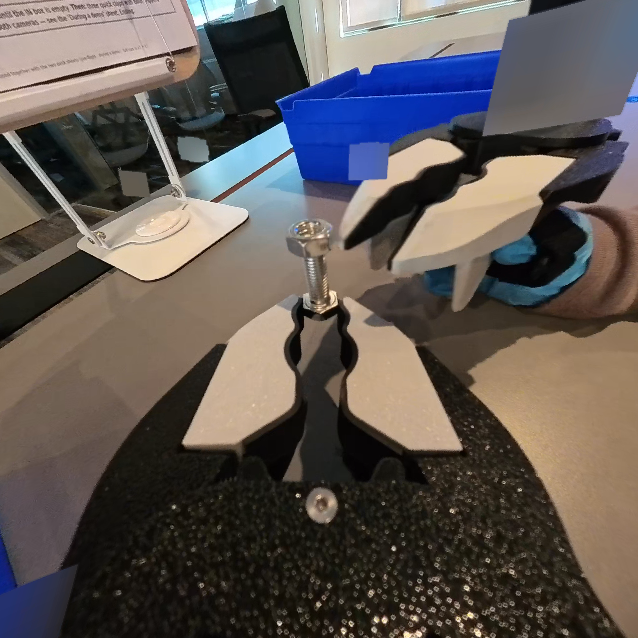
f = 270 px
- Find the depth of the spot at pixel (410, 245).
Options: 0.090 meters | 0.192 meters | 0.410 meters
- 0.090 meters
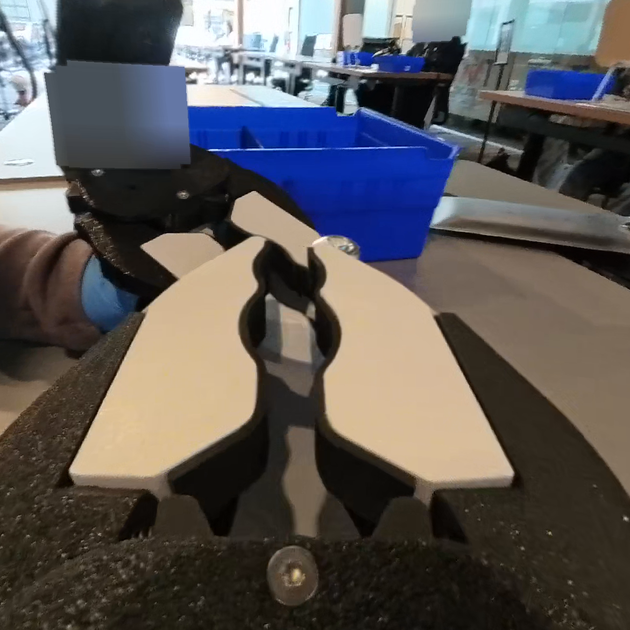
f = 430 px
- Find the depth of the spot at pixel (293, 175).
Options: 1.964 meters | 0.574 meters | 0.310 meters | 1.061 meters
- 0.310 meters
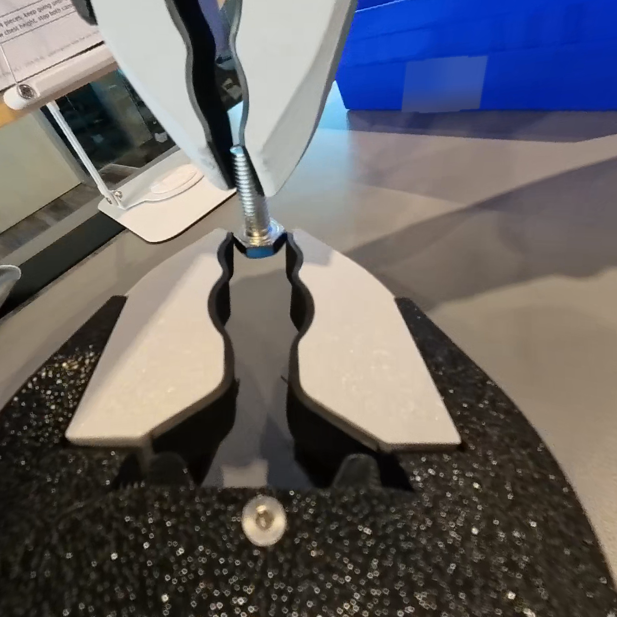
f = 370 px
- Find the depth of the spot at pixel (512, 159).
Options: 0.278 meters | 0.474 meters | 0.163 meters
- 0.278 meters
